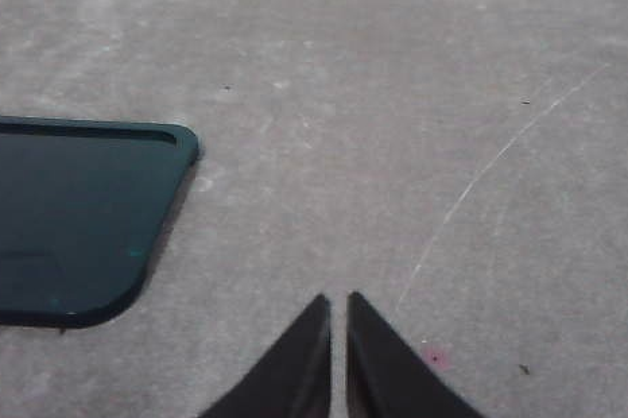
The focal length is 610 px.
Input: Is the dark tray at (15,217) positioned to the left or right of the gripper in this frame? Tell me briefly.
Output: Left, I think.
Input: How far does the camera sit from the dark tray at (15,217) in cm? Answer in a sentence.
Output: I'd estimate 31.5 centimetres.
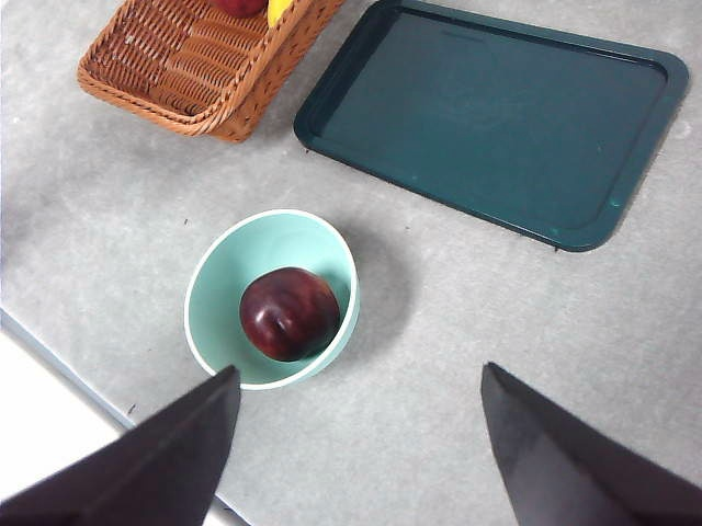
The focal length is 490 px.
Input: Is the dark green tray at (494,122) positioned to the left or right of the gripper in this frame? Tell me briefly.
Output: Right, I think.
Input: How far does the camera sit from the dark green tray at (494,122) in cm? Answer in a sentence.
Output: I'd estimate 37.3 centimetres.
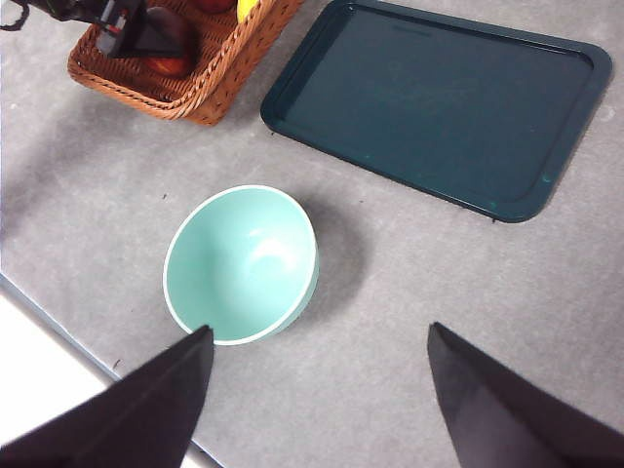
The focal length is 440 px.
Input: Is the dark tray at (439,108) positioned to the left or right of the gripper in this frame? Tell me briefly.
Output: Right, I think.
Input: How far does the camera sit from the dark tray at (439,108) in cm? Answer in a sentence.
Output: I'd estimate 37.1 centimetres.
